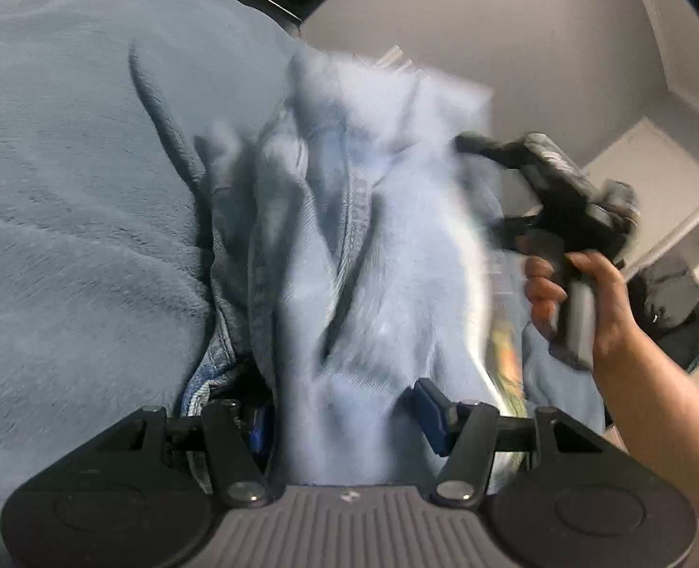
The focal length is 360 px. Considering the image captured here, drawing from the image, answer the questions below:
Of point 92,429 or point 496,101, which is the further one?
point 496,101

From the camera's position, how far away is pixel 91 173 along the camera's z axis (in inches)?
5.74

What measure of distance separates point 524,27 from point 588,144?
1.223 metres

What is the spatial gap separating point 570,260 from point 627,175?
8.978ft

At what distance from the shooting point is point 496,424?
8.7 centimetres

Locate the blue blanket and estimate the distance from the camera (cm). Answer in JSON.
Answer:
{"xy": [70, 232], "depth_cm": 12.6}

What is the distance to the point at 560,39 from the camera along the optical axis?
156.6cm

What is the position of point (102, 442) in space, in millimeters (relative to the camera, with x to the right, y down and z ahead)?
(-62, 39, 67)

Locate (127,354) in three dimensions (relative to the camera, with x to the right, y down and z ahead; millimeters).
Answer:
(-89, 27, 122)

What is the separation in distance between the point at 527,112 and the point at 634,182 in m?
0.985

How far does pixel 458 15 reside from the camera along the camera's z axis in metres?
1.468

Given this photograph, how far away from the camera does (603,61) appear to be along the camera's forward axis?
1.659 m

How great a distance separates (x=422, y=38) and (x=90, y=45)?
1914 mm

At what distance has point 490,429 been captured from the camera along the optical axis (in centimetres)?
8.4

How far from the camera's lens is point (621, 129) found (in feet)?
6.981

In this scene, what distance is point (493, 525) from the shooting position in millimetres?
46

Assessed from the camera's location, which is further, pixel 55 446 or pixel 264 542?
pixel 55 446

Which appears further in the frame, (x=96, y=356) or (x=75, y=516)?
(x=96, y=356)
